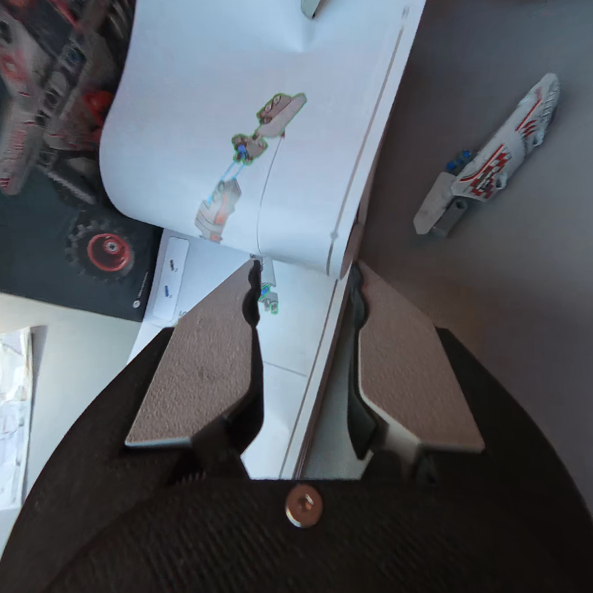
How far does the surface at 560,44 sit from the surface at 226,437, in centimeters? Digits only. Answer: 28.0
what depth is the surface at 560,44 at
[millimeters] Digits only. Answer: 180
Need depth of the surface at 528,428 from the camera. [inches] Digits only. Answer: 2.5
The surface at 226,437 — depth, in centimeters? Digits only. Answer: 6.9
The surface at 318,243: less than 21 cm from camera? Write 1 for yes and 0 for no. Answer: 1
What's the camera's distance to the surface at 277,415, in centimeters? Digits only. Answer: 16.7
